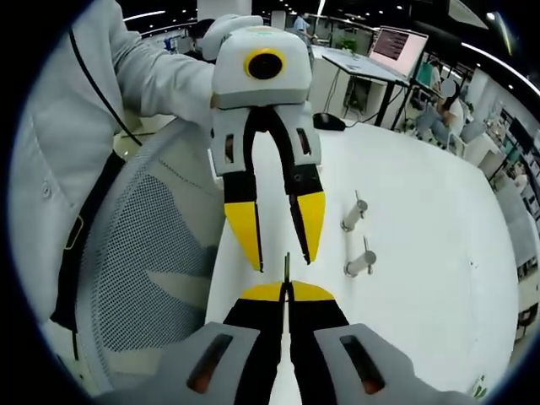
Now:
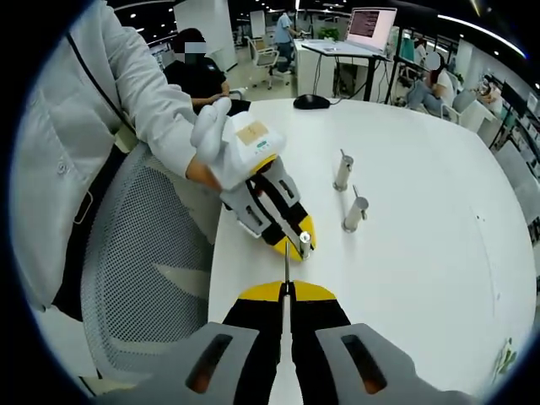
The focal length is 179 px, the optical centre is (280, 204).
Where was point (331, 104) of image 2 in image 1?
[346, 126]
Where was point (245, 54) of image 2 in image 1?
hidden
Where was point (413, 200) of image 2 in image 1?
[412, 244]
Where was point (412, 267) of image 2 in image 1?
[400, 310]
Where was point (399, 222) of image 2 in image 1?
[396, 266]
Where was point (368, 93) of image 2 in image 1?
[382, 116]
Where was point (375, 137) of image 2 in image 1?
[387, 172]
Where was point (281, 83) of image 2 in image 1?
hidden
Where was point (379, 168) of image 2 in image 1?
[386, 207]
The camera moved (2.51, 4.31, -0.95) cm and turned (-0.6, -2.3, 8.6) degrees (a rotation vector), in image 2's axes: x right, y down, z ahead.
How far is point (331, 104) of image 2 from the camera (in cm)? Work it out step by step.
Match in image 1: (346, 126)
Lens distortion: too large to triangulate
Depth by eye ~ 48.1 cm
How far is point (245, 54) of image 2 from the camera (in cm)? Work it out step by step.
Match in image 1: hidden, so can't triangulate
Depth by eye ~ 356.2 cm
